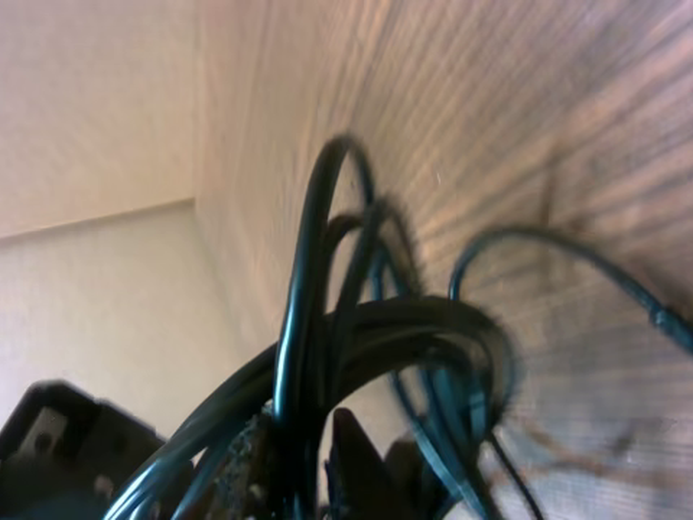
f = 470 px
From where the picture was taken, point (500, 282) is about 20.7 cm away.
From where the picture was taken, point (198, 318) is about 94.0 cm away.
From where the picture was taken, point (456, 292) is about 23.6 cm away.
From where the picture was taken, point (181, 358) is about 91.1 cm away.
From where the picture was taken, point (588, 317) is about 17.1 cm away.
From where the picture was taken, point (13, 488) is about 13.2 cm away.
